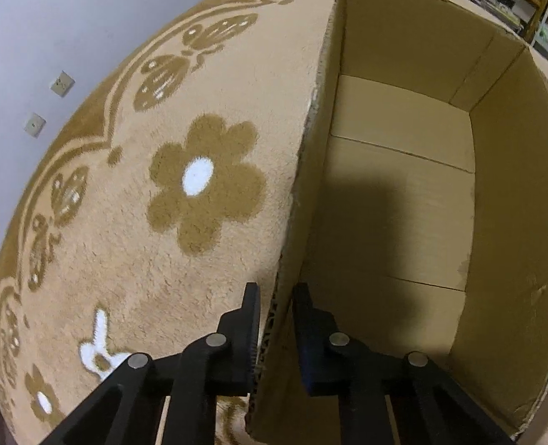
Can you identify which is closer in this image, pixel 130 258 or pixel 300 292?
pixel 300 292

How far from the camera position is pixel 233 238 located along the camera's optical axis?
7.63 inches

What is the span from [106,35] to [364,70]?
1.312ft

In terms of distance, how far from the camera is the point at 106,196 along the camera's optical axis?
228 mm

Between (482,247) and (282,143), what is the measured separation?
0.593 ft

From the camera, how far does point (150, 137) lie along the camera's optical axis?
23.4cm

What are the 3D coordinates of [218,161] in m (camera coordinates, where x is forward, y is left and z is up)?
(0.210, 0.047, 0.051)

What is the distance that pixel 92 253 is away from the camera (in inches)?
8.50

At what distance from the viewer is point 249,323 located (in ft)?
0.282

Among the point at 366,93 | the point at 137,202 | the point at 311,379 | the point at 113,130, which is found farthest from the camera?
the point at 113,130

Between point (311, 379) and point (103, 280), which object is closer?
point (311, 379)

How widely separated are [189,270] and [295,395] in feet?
0.410

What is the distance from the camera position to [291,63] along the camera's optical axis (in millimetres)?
222

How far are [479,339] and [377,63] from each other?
226 millimetres

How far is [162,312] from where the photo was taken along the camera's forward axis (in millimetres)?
191

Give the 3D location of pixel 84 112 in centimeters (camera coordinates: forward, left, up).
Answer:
(29.2, 29.5, 17.2)

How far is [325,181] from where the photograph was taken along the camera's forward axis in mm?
188

